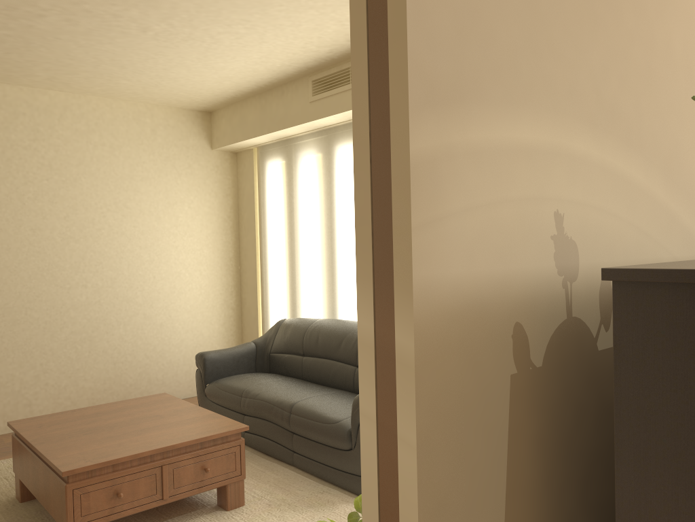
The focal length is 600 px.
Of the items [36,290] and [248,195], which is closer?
[36,290]

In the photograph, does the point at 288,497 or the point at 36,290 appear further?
the point at 36,290

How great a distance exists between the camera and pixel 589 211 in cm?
108

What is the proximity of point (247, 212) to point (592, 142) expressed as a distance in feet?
18.5

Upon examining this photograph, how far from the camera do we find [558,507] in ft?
3.32

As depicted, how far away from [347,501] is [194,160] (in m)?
4.01

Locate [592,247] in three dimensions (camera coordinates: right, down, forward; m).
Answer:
(0.44, -0.02, 1.08)

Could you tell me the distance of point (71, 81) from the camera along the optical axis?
5137mm

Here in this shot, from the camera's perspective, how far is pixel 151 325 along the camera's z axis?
19.7 ft

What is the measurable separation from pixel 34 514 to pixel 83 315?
2349 mm

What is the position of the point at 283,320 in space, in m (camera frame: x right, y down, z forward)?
(-0.60, 0.56, 5.64)

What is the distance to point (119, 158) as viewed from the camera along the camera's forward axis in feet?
19.0

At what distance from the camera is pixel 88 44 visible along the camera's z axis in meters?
4.24

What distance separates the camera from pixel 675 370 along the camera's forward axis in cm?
77

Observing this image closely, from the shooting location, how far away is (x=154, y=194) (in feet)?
19.8

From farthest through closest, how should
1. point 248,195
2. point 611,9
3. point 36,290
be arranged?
point 248,195, point 36,290, point 611,9

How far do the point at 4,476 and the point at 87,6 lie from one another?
10.4 feet

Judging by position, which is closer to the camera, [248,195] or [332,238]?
[332,238]

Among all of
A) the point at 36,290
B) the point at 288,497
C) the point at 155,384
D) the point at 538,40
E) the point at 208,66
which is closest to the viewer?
the point at 538,40

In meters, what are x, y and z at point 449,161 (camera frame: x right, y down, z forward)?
(0.14, -0.14, 0.82)

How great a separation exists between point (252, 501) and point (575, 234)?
10.4 ft

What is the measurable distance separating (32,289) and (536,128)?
211 inches

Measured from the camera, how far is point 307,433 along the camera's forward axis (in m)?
4.02
